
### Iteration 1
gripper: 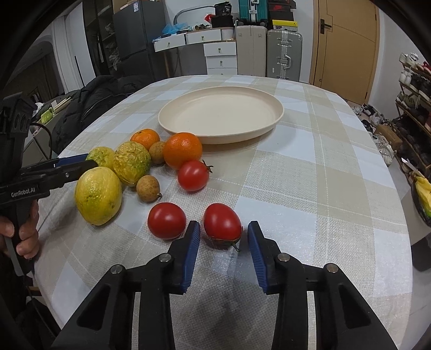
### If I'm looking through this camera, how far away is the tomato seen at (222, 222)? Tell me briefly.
Depth: 122 millimetres.


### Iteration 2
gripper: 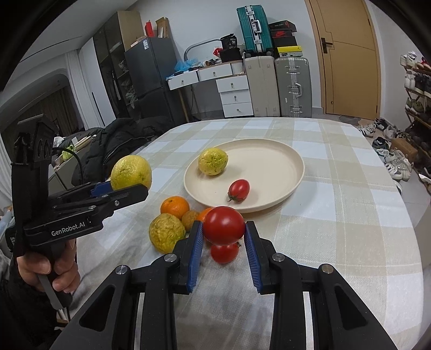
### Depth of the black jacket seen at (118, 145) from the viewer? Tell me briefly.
Around 746 millimetres.

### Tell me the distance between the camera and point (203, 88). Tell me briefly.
About 2245 millimetres.

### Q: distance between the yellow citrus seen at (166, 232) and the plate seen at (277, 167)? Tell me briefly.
approx 228 millimetres

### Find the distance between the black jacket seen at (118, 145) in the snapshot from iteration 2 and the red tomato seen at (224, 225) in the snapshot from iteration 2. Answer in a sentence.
I'd say 881 millimetres.


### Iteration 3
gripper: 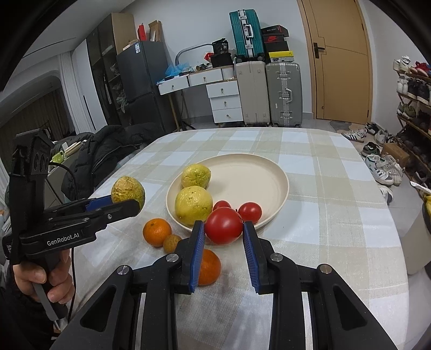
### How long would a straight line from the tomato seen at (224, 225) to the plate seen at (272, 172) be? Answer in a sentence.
It comes to 220 millimetres.


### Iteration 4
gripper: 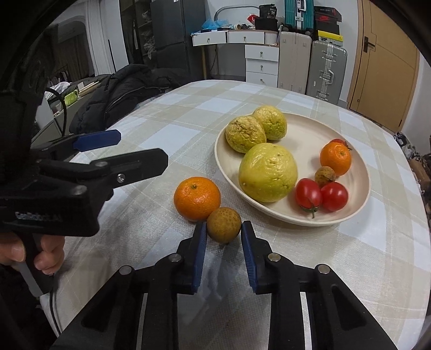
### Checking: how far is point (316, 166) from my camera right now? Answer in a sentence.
The depth is 206 millimetres.

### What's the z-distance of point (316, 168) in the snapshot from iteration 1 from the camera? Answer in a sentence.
That's 189 millimetres.

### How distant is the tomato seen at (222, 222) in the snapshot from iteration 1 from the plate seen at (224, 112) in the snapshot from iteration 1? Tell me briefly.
Roughly 233 millimetres in a straight line.

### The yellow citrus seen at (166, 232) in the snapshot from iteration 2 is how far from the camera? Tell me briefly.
Roughly 186 millimetres from the viewpoint.

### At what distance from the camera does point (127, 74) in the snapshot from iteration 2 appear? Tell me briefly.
Somewhere near 2029 millimetres.

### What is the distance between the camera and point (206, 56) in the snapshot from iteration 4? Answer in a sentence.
It's roughly 1925 millimetres from the lens.

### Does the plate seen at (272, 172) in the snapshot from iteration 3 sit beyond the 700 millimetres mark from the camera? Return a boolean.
false

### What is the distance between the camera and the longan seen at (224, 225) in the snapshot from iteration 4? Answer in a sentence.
Its depth is about 129 millimetres.

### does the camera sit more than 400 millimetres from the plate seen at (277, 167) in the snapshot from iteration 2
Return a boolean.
false

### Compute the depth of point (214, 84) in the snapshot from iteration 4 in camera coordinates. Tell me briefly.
514 millimetres or so.

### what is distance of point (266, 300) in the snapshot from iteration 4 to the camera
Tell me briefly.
Maybe 112 millimetres.

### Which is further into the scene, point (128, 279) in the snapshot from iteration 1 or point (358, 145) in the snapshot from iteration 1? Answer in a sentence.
I'd go with point (358, 145) in the snapshot from iteration 1.

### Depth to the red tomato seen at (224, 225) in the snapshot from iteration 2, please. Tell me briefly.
120 millimetres or so.

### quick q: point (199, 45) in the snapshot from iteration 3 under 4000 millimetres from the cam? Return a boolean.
true

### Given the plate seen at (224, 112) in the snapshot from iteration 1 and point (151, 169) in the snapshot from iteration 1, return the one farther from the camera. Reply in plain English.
The plate seen at (224, 112) in the snapshot from iteration 1, I'd say.

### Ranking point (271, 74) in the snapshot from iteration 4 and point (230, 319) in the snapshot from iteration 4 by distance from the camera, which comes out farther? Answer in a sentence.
Point (271, 74) in the snapshot from iteration 4 lies farther out.

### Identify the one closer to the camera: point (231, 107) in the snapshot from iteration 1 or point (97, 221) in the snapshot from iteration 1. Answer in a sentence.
Point (97, 221) in the snapshot from iteration 1 is closer.

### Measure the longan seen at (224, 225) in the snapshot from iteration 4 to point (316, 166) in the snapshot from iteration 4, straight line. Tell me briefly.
Approximately 163 millimetres.

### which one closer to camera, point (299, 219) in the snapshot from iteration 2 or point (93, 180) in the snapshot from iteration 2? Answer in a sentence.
It looks like point (299, 219) in the snapshot from iteration 2 is nearer.

